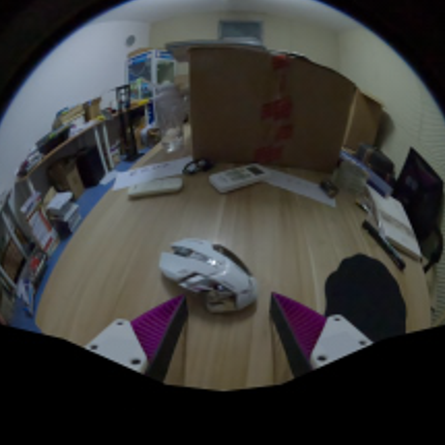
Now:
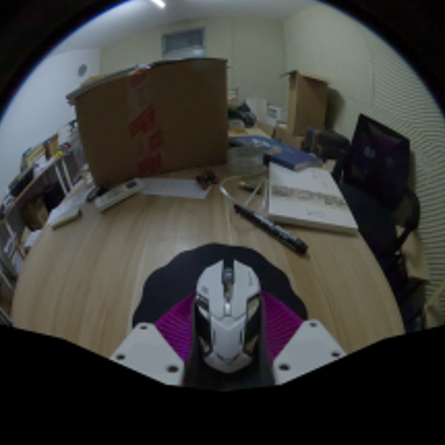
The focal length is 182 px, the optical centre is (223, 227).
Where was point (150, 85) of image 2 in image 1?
[293, 76]
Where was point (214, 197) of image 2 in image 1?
[342, 208]
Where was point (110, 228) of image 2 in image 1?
[251, 218]
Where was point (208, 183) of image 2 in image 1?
[332, 192]
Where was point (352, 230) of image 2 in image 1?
[418, 257]
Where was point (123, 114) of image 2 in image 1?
[257, 92]
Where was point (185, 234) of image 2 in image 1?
[338, 241]
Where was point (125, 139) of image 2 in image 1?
[252, 119]
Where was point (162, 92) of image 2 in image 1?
[303, 88]
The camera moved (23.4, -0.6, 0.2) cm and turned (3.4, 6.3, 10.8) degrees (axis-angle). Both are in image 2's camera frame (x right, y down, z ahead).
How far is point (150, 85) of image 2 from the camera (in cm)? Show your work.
Match in image 1: (293, 76)
Lens distortion: too large to triangulate
Estimated depth ~ 29.9 cm
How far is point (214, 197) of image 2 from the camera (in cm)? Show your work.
Match in image 1: (342, 208)
Lens distortion: too large to triangulate
Estimated depth ~ 36.4 cm
